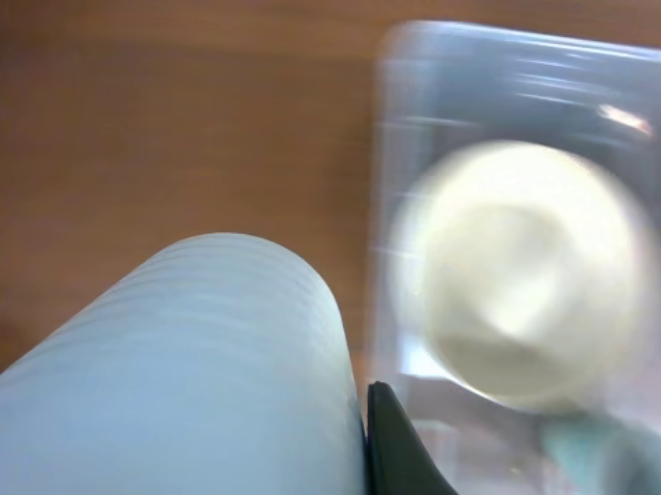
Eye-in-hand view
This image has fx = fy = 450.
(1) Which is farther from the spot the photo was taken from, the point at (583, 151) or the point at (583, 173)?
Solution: The point at (583, 151).
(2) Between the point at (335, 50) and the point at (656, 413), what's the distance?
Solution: 46.7 cm.
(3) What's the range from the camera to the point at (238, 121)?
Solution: 42.0 cm.
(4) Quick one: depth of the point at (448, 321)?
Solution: 38.2 cm.
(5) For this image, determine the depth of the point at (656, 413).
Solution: 40.4 cm.
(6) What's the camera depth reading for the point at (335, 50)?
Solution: 42.7 cm.
